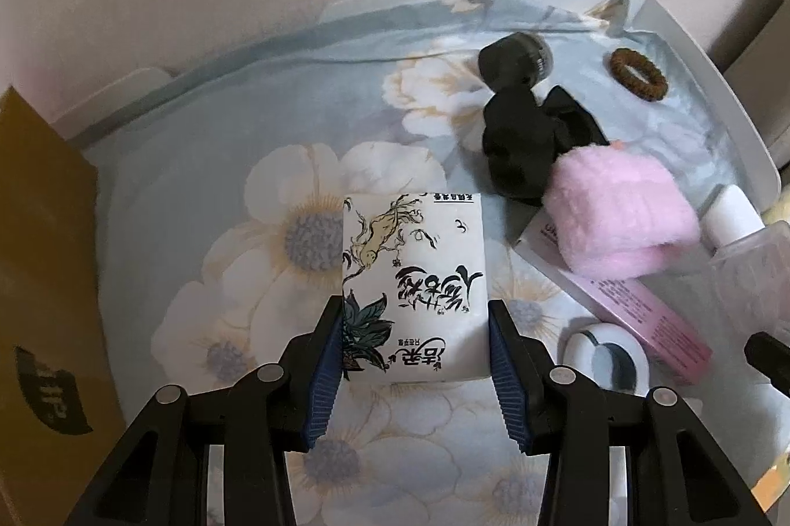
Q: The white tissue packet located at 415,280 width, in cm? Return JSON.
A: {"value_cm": 4.5}
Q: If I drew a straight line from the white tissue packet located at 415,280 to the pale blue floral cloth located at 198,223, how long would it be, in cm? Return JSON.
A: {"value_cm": 13.5}
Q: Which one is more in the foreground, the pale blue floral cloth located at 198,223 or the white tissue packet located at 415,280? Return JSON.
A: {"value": "white tissue packet"}
